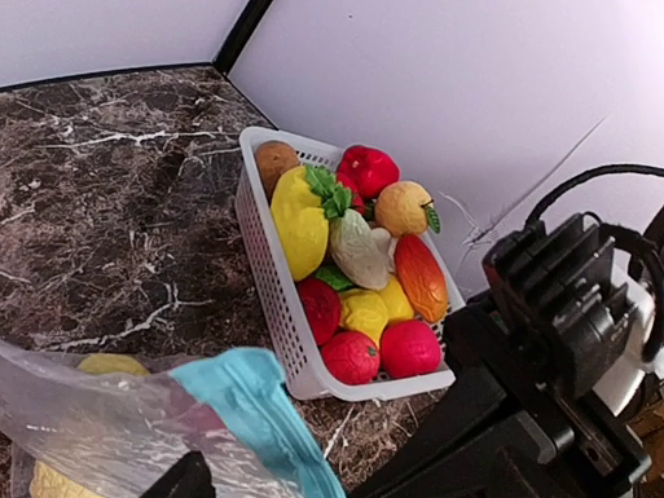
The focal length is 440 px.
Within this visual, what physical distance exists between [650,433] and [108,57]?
3.670 meters

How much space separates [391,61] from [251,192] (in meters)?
0.406

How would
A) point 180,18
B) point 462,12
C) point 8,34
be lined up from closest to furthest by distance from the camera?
point 8,34 → point 462,12 → point 180,18

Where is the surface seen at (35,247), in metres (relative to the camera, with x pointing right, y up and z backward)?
(-0.292, 0.000, -0.370)

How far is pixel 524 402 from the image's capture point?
0.452 ft

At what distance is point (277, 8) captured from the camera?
0.775m

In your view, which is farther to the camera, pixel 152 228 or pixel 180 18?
pixel 180 18

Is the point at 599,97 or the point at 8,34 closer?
the point at 8,34

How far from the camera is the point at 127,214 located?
18.37 inches

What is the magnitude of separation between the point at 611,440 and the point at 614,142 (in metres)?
0.605

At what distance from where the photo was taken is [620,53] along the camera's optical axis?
520mm

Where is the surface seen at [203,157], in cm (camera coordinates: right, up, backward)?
(-18.2, 13.0, -60.5)

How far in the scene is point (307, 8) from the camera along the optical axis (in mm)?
744

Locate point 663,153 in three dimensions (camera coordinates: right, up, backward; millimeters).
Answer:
(505, 144, -535)

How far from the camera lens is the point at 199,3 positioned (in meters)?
0.663

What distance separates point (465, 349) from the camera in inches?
6.67

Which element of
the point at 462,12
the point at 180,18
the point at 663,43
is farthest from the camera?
the point at 180,18

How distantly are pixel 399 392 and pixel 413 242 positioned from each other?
21.5cm

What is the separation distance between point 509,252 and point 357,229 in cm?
37.4

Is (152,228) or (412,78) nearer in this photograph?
(152,228)

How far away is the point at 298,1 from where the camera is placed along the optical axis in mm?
750

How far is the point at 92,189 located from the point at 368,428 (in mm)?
415

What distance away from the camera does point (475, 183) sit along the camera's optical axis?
710mm
